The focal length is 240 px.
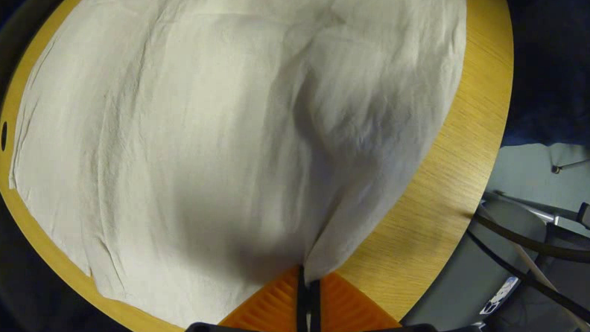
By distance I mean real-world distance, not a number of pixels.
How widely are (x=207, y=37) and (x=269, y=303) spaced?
16.4 cm

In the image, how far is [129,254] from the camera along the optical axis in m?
0.139

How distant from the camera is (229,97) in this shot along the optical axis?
12.0cm

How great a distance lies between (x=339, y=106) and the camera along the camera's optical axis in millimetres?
113

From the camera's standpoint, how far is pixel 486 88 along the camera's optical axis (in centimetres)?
11.3

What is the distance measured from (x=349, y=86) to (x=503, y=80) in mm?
123

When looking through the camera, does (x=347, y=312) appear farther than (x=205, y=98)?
No

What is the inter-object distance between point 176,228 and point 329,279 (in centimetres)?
9.8

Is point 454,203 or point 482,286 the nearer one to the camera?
point 454,203

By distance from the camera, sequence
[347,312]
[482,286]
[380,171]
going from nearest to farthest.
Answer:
[347,312]
[380,171]
[482,286]

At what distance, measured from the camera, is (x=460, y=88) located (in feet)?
0.373

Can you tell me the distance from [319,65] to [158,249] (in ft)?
0.545

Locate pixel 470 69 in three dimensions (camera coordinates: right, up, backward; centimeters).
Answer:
(11.2, 7.3, -11.2)

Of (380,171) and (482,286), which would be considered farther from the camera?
(482,286)

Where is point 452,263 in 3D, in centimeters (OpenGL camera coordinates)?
(35.2, -25.0, -40.9)

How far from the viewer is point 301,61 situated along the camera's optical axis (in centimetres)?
11.4

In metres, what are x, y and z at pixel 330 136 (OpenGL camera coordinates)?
(0.018, 0.017, -0.118)

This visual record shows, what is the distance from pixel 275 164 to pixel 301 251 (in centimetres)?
6.0

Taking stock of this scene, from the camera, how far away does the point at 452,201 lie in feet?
0.412

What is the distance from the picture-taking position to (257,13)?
0.111 meters

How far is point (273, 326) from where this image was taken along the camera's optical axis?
77mm

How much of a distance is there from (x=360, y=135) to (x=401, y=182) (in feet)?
0.120

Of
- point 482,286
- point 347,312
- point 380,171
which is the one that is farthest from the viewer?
point 482,286
